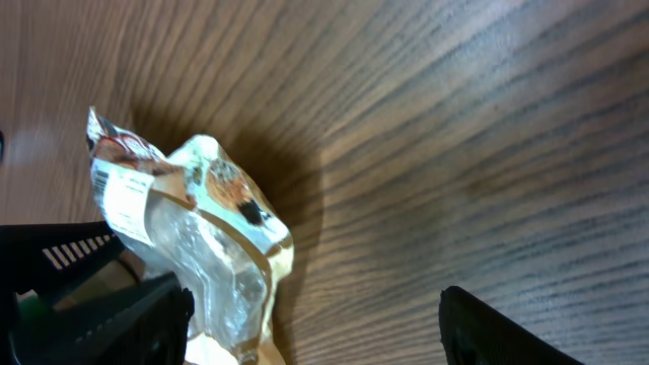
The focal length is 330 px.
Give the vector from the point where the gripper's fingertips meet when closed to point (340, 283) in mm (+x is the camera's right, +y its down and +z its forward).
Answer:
(10, 16, 69)

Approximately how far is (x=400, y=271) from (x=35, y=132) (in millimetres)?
360

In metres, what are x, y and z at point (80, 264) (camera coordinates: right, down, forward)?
(-0.170, 0.058, 0.229)

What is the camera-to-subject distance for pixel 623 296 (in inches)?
3.98

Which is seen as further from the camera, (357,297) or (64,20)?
(64,20)

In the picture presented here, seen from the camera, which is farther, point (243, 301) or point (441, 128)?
point (243, 301)

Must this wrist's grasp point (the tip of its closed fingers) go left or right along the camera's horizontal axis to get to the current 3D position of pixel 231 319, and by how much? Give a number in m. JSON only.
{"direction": "left", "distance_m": 0.042}

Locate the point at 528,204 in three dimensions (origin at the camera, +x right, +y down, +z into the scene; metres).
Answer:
(0.067, 0.008, 0.106)

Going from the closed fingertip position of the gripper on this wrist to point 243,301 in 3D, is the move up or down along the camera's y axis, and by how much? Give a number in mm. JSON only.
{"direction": "down", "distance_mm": 20}

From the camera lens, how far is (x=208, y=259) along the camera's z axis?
0.481ft

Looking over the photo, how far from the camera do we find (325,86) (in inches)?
5.17

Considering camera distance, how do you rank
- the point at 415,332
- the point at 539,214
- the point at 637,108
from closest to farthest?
the point at 637,108, the point at 539,214, the point at 415,332

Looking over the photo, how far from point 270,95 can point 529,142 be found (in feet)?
0.335

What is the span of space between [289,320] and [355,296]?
2.28 inches

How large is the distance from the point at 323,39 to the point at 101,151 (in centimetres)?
12.5

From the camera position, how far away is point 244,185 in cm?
14.6

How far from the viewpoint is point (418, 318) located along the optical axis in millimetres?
146

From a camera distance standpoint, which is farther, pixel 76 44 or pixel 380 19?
pixel 76 44

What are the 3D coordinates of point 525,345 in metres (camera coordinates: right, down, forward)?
(0.039, 0.031, 0.062)

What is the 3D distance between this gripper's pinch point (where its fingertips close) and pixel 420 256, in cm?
5.7

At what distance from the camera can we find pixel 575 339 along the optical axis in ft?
0.371

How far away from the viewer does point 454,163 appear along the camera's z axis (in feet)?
0.376

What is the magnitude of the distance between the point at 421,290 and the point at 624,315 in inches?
2.54

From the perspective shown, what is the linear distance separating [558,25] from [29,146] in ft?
1.429

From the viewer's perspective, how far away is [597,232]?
0.099 metres

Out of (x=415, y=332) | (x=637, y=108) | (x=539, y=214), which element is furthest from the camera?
(x=415, y=332)

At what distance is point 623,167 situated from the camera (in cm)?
9.1
